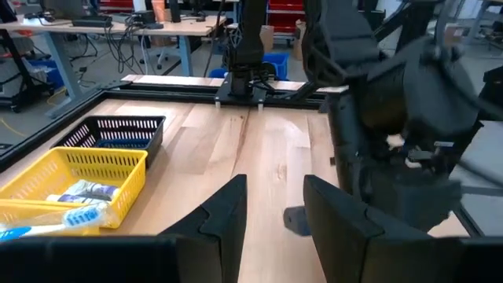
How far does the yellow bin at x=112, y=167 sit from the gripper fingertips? About 37.3 centimetres
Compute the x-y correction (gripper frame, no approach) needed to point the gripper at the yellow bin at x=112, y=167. Left: 23.4 centimetres and down: 11.7 centimetres
